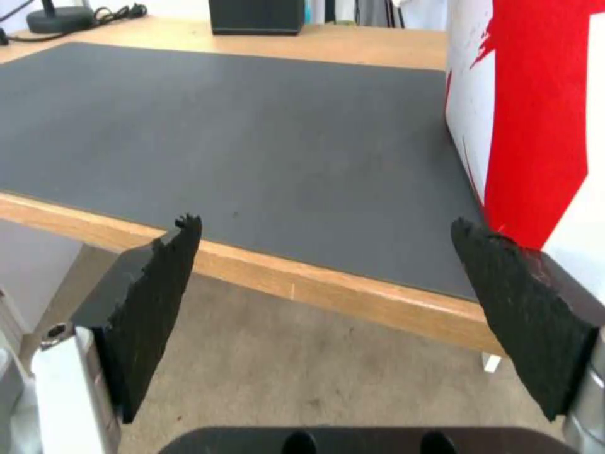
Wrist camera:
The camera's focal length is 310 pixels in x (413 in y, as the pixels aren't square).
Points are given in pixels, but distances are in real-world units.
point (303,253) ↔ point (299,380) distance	0.941 m.
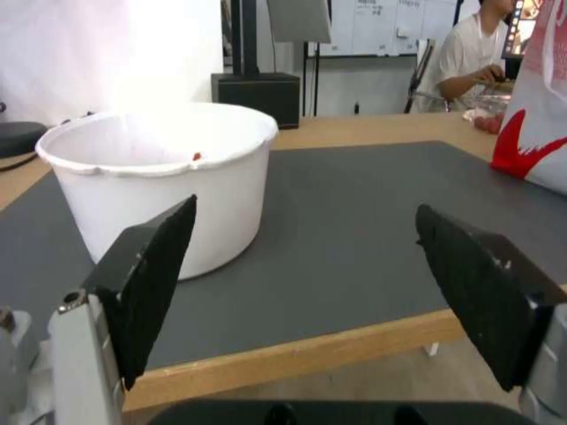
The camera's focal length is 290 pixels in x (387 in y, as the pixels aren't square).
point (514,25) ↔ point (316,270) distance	1.621 m.
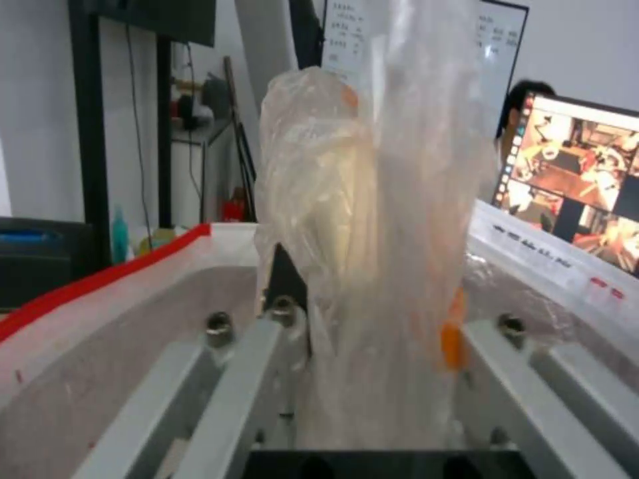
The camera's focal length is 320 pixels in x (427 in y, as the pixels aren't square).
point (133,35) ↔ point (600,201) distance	1.589 m.
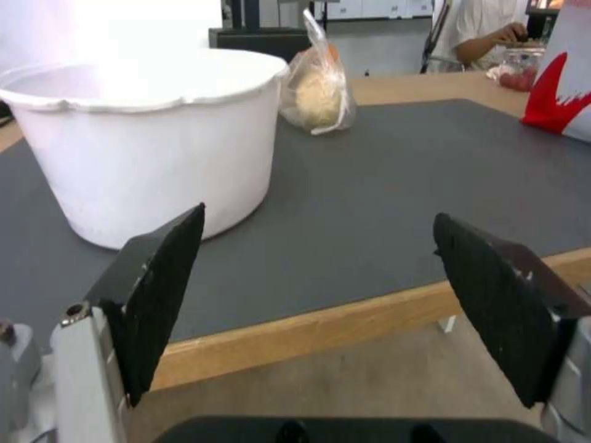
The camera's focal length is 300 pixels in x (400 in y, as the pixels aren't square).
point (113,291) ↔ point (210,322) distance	0.116 m.
